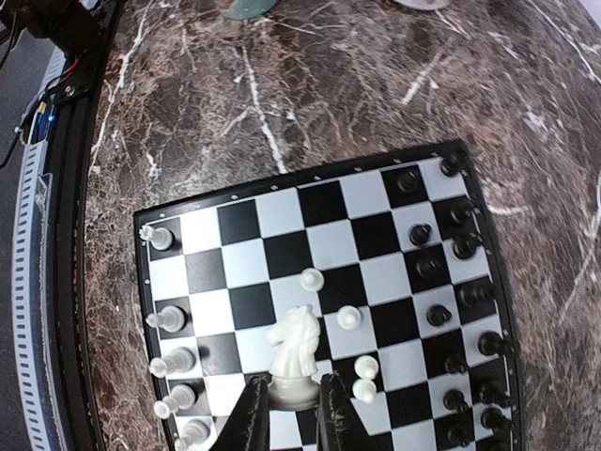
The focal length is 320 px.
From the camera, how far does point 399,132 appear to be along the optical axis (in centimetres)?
25.7

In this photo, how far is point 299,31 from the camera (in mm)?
297

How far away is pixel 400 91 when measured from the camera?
10.48 inches

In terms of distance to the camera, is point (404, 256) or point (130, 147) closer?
point (404, 256)

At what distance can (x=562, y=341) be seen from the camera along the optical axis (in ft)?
0.647

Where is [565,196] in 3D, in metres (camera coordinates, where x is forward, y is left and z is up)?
(0.224, -0.255, 0.027)

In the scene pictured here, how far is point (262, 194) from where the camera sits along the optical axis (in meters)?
0.242

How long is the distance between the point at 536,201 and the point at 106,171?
41.0cm

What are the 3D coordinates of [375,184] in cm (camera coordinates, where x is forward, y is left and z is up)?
(23.3, -6.2, 3.1)

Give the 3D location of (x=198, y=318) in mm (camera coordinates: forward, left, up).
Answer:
(226, 69, -68)

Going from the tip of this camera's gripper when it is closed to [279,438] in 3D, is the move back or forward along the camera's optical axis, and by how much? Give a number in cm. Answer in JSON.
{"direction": "back", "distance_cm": 3.2}

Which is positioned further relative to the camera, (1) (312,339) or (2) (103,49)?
(2) (103,49)

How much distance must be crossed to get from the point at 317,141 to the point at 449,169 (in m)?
0.110

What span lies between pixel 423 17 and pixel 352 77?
0.425 ft

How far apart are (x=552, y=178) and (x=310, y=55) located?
26.2 cm

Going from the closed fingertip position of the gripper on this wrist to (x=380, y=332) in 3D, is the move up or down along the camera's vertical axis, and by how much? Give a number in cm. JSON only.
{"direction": "down", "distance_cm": 2.1}

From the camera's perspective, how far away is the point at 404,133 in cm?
25.7

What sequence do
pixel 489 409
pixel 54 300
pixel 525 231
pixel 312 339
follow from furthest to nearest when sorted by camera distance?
pixel 54 300
pixel 525 231
pixel 489 409
pixel 312 339

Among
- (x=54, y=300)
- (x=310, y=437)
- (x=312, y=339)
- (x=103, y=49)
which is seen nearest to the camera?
(x=310, y=437)

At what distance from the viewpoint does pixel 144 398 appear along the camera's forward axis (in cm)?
23.2

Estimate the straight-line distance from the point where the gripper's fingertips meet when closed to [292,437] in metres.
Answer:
0.143

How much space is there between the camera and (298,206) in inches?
9.30

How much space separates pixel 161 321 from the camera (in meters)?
0.205

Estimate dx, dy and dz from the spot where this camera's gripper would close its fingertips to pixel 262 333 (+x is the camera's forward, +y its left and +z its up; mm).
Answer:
(124, 21, -23)

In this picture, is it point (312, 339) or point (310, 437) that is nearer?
point (310, 437)

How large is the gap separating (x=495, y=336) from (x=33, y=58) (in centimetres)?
70.4

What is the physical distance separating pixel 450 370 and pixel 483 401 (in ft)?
0.127
